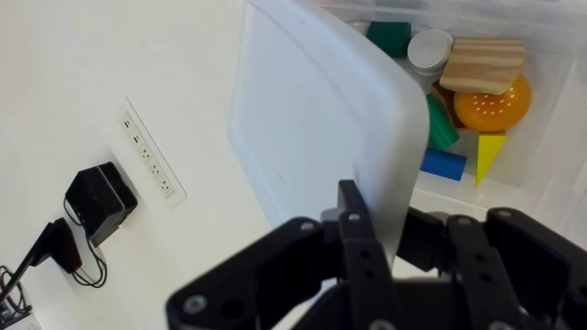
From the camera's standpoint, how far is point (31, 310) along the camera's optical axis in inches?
51.21

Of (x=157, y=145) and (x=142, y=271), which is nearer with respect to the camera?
(x=157, y=145)

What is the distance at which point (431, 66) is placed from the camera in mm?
356

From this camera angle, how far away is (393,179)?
0.442 feet

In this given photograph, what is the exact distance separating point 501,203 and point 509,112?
11.6cm

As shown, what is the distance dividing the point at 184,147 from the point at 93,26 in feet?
1.033

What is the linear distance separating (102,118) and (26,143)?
0.394m

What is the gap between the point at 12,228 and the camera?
1.172 meters

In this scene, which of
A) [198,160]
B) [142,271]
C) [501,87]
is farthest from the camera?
[142,271]

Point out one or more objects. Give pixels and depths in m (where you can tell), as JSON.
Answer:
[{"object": "tote", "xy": [548, 87], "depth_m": 0.345}, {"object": "white lid", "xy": [298, 119]}]

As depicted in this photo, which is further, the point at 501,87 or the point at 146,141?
the point at 146,141

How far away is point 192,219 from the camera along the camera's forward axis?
0.684m

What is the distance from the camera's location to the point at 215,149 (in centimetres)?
59.8

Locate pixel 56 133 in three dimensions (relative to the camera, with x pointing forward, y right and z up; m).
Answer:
(0.857, -0.610, 0.083)

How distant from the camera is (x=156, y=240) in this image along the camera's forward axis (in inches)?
30.12

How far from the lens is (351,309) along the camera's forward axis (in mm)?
76

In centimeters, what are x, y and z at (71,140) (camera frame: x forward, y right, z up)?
(83.0, -55.4, 6.4)

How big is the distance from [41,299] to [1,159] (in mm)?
526
